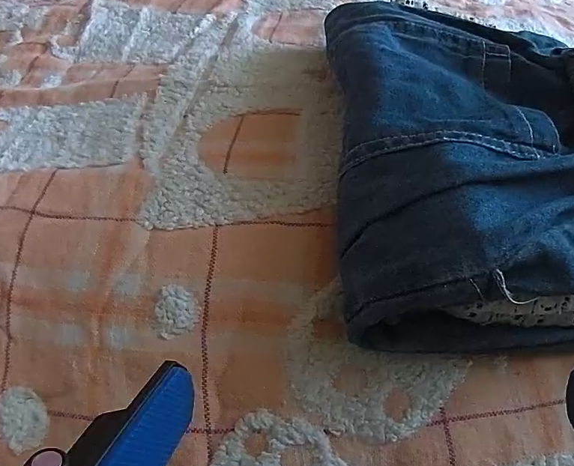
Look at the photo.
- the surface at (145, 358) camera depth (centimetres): 14.6
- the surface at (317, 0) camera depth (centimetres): 31.2
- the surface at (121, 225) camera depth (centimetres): 17.4
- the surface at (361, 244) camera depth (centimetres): 14.3
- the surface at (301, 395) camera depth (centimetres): 14.3
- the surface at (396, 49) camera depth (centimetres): 19.5
